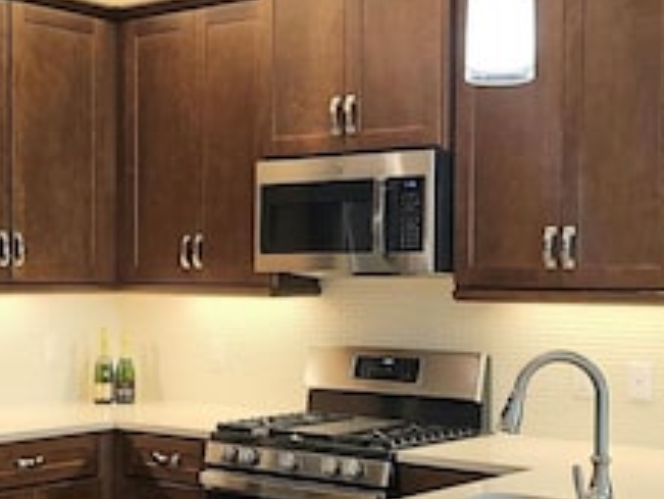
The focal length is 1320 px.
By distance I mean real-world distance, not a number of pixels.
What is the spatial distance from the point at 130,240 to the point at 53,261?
1.08 feet

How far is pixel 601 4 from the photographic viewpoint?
3.72 m

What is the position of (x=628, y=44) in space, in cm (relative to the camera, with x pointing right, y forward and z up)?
(80, 367, 55)

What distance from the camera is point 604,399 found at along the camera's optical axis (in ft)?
8.65

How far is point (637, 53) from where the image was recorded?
3.65m

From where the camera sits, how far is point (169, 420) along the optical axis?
4500 millimetres

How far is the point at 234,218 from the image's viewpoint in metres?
4.61

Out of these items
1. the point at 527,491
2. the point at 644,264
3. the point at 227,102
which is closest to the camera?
the point at 527,491

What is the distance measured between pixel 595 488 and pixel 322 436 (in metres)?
1.39

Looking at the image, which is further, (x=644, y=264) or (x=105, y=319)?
(x=105, y=319)

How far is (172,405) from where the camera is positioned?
4998 mm

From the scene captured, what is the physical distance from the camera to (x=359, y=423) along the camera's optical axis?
4.28 m

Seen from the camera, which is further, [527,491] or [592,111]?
[592,111]

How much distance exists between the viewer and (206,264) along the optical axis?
4675 millimetres

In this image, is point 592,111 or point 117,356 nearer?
point 592,111

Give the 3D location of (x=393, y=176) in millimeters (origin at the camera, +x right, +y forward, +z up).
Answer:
(183, 4057, 221)

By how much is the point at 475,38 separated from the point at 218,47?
2612 mm

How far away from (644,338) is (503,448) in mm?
531

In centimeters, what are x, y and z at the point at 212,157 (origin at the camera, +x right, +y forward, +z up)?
(-42, 467, 32)

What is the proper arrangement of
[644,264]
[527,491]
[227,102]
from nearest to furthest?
[527,491] < [644,264] < [227,102]

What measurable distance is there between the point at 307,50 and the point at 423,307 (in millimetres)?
930

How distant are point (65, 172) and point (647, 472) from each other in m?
2.36

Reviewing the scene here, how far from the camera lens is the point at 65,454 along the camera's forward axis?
4.29m
